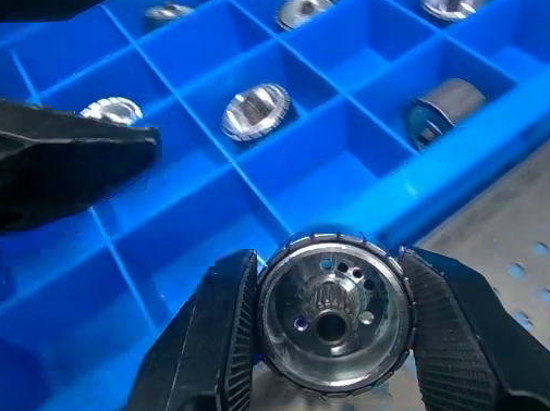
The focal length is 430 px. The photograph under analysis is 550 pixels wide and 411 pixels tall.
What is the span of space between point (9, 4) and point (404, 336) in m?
0.117

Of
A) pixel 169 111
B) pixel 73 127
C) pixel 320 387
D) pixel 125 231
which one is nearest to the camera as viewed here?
pixel 73 127

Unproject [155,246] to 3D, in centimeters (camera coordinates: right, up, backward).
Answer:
(-5.1, -1.7, -18.3)

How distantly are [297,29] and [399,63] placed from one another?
0.187 feet

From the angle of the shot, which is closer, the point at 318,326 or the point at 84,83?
the point at 318,326

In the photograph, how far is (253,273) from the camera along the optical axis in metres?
0.089

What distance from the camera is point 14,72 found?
0.247m

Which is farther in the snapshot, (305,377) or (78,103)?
(78,103)

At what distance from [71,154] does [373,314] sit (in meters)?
0.066

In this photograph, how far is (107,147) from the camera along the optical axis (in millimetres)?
72

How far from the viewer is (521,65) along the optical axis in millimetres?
227

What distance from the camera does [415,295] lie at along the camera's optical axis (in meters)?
0.089

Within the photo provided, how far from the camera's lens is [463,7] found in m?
0.237

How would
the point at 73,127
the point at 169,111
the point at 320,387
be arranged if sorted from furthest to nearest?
the point at 169,111 → the point at 320,387 → the point at 73,127

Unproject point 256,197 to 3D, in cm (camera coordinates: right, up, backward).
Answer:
(-0.8, 0.3, -17.9)

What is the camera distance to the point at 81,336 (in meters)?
0.184

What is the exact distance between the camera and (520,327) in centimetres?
6.5

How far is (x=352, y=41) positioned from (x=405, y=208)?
146mm

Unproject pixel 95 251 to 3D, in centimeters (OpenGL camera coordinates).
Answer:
(-6.8, -1.8, -16.4)

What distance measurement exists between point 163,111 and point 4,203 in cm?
14.3

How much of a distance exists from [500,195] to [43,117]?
0.632ft

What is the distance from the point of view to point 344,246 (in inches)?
3.62
